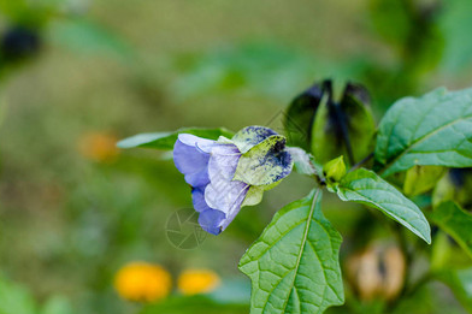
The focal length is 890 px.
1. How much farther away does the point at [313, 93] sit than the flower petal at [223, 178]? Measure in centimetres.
About 4.9 cm.
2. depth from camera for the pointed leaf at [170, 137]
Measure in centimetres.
About 29.2 cm.
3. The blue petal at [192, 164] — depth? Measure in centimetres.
About 27.2 cm.
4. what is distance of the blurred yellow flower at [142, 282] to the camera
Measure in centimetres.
About 56.6 cm.
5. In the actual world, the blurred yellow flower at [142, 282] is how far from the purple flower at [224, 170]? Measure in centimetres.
About 31.0 cm.
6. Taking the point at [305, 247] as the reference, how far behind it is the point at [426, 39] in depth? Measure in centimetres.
About 36.9 cm.
